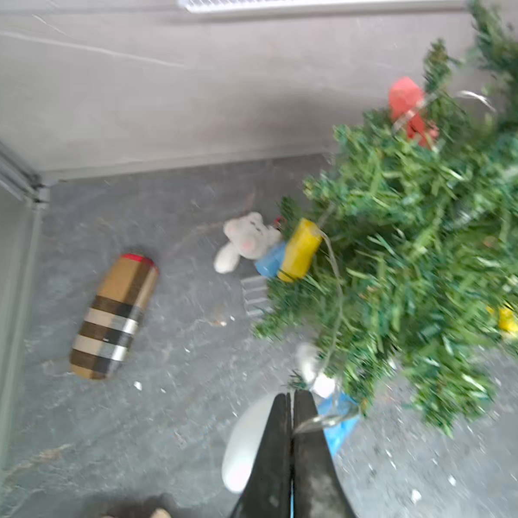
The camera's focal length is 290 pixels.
What width must the gripper clear to close on the plaid case at pixel 111,322? (Unit: m)
Answer:
0.065
